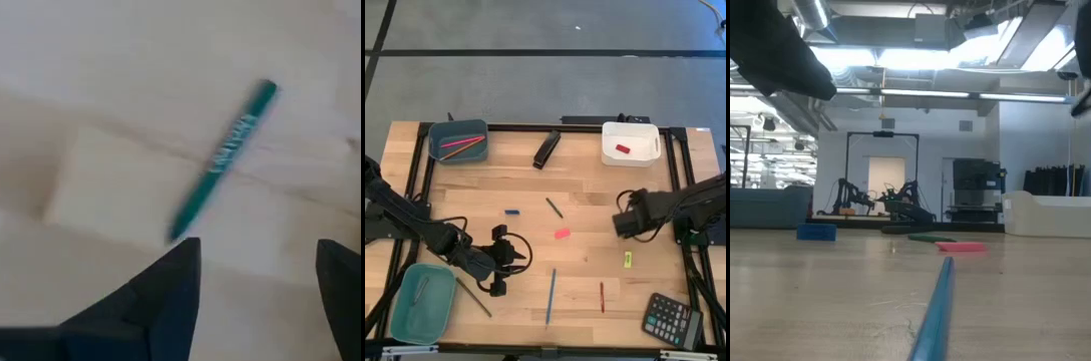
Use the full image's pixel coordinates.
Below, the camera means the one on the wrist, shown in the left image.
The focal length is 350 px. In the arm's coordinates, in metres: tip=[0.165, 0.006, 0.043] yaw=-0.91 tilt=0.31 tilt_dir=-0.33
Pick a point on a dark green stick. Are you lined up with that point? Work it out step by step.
Dark green stick: at (223, 161)
Where the gripper would land: (218, 206)
Offset right in the image ≈ 0.003 m
Offset up in the image ≈ 0.022 m
Image right, in the arm's axes = (cos(yaw), sin(yaw)) = (cos(-0.91), sin(-0.91)) = (0.614, -0.790)
Image up, in the arm's axes = (-sin(yaw), cos(yaw)) = (0.790, 0.614)
Move = offset right × image right + offset up × image up = 0.003 × (0.614, -0.790) + 0.022 × (0.790, 0.614) = (0.019, 0.011) m
Goal = tip + move = (0.165, 0.006) + (0.019, 0.011) = (0.184, 0.017) m
Length of the move = √(0.019² + 0.011²) = 0.022 m
Lined up (within 0.02 m)? 0.022 ≥ 0.02, so no
